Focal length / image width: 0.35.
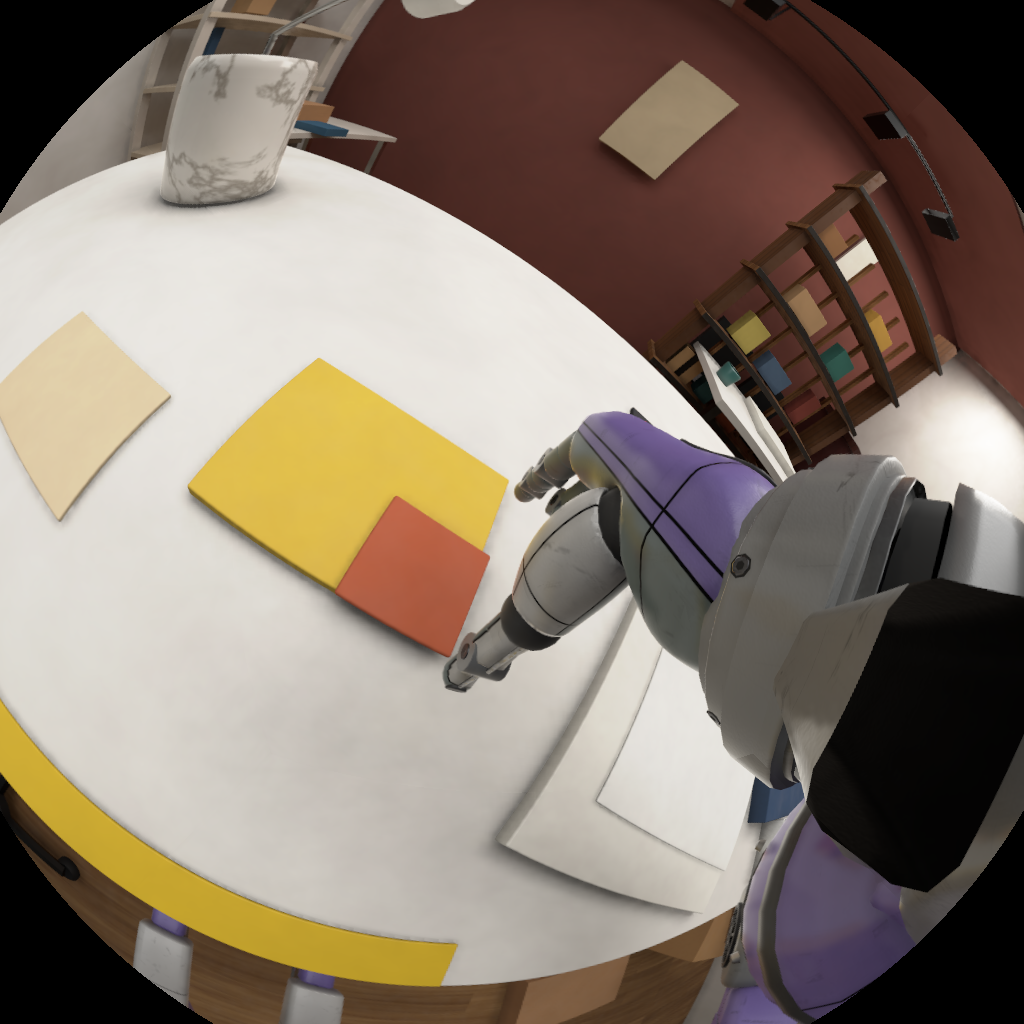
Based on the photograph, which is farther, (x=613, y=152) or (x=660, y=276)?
(x=660, y=276)

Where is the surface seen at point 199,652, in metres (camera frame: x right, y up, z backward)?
(-0.192, -0.087, -0.148)

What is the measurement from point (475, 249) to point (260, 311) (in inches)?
20.10

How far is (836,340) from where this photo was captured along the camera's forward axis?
5.722ft

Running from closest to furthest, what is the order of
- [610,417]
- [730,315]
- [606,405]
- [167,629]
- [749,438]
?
[610,417], [167,629], [606,405], [749,438], [730,315]

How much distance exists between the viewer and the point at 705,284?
6.327 feet

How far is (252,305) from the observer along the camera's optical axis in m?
0.265

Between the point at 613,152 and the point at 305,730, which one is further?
the point at 613,152

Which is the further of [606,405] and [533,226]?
[533,226]

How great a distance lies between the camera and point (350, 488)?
9.68 inches

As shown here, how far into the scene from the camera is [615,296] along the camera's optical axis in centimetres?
223.4

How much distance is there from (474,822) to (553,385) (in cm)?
51.3

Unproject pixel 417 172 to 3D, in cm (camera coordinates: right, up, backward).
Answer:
(-71.1, 255.3, -175.2)

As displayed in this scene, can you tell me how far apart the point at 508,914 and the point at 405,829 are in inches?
5.03

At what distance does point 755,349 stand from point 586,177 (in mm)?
1779

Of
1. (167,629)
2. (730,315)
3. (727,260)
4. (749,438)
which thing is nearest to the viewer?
(167,629)

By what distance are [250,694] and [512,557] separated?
237 millimetres

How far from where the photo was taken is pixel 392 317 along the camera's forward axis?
37.1 centimetres

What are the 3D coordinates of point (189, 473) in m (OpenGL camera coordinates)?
(-0.235, 0.028, -0.184)

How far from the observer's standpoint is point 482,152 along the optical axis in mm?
1583

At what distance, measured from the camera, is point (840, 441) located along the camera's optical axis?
1756 millimetres

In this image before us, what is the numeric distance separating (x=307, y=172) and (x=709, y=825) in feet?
4.472

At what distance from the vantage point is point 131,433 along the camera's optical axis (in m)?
0.156
